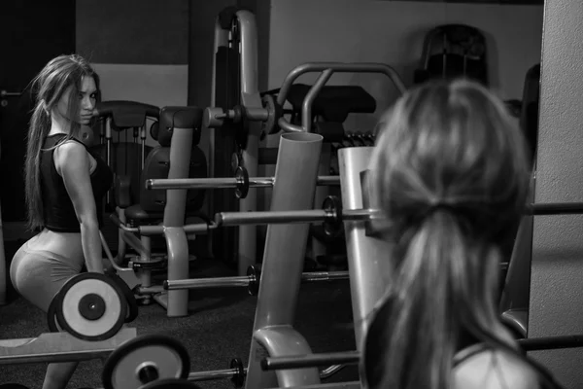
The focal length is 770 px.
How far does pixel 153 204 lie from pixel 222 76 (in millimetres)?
1350

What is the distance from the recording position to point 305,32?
545 cm

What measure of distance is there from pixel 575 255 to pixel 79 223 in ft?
4.73

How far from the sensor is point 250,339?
11.9ft

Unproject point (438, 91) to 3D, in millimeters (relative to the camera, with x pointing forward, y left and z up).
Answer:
(861, -165, 115)

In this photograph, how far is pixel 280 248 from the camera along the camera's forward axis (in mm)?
2119

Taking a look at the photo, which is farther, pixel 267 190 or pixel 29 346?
pixel 267 190

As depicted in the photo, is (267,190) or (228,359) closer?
(228,359)

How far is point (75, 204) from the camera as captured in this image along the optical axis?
7.43 feet

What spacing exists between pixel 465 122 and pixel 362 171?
1.01 metres

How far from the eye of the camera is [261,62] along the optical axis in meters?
5.55

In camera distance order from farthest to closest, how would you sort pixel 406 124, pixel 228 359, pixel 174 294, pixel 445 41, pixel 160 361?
pixel 445 41 → pixel 174 294 → pixel 228 359 → pixel 160 361 → pixel 406 124

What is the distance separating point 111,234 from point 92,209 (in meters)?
3.01

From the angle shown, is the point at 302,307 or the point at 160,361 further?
the point at 302,307

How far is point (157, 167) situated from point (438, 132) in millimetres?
3378

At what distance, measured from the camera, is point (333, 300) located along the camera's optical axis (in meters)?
4.40

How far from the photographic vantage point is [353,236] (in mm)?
1833

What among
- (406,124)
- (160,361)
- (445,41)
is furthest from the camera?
(445,41)

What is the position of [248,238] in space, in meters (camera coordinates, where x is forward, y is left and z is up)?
(4.59, 0.26, -0.26)

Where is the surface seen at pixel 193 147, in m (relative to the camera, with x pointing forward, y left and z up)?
(4.20, 0.53, 0.26)

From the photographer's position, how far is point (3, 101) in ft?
17.0

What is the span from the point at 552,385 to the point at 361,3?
4.90 m

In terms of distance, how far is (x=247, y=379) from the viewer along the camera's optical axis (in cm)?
226
